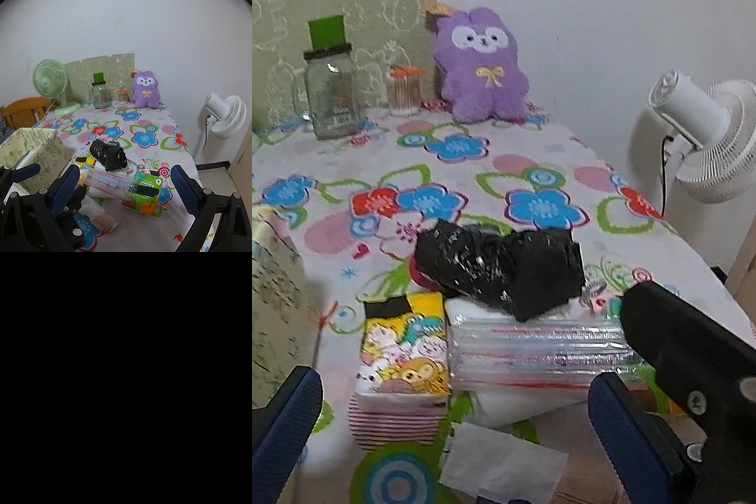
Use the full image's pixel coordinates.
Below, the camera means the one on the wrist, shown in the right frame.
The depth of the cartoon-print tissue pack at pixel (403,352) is 20 cm.
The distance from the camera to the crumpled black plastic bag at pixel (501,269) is 22 cm.
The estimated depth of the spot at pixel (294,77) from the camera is 54 cm.
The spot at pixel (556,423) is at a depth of 20 cm.
